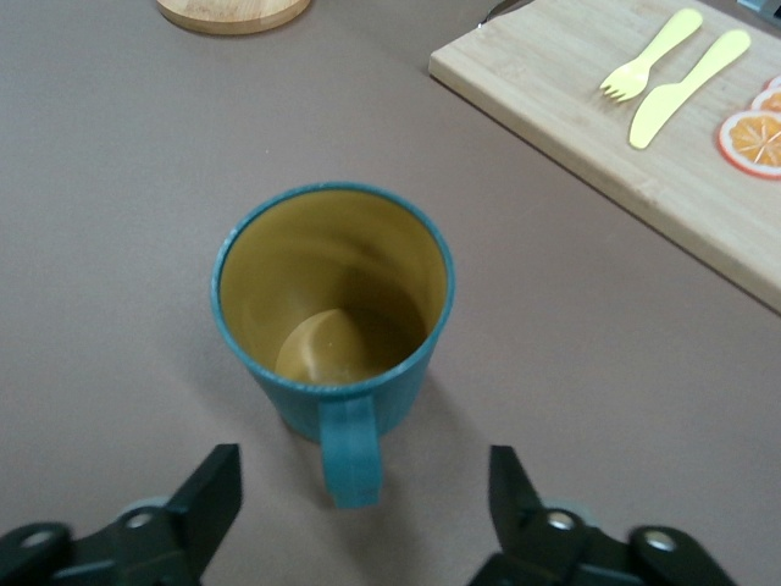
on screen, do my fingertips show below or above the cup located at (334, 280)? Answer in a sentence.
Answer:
The fingertips appear below the cup located at (334, 280) in the picture.
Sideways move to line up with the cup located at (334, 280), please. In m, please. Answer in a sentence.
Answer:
The horizontal offset in the image from the tool tip to the cup located at (334, 280) is 0.019 meters to the left.
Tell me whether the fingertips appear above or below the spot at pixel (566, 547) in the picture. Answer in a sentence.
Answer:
In the picture, the fingertips are above the spot at pixel (566, 547).
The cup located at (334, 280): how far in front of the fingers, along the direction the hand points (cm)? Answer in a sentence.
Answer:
In the gripper's forward direction, the gap from the tips to the cup located at (334, 280) measures 7.3 centimeters.
